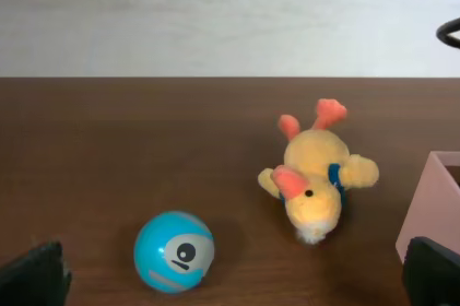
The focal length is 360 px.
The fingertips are 6.7 inches off the work surface.
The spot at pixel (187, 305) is 0.0 inches above the work surface.
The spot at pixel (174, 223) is 2.3 inches above the work surface.
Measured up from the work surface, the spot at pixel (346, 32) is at 3.1 inches.
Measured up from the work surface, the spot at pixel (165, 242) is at 2.2 inches.
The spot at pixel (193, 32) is 3.0 inches above the work surface.
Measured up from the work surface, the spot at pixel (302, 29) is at 3.3 inches.
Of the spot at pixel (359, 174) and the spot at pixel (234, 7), the spot at pixel (234, 7) is higher.
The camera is 9.8 inches above the work surface.
